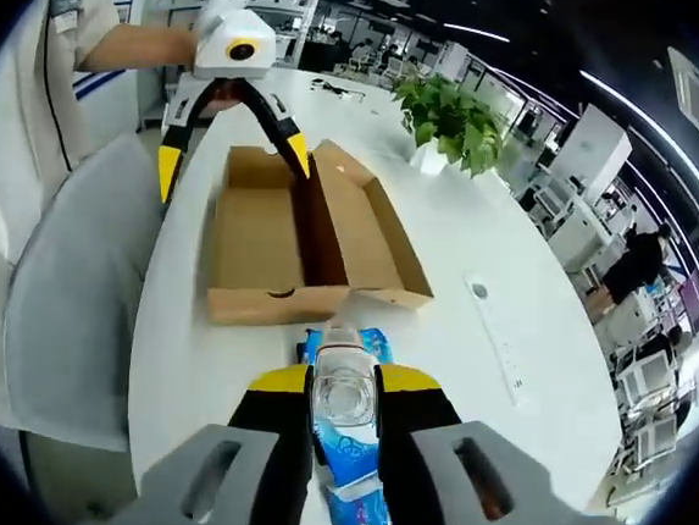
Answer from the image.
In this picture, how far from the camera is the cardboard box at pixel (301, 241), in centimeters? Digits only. 41.7
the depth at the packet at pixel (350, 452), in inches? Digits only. 8.5
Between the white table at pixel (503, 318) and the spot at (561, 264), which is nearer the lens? white table at pixel (503, 318)
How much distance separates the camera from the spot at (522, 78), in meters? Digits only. 3.595
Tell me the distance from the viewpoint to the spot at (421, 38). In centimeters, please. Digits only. 416.3
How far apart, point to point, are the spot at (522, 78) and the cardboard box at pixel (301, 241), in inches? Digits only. 254.1
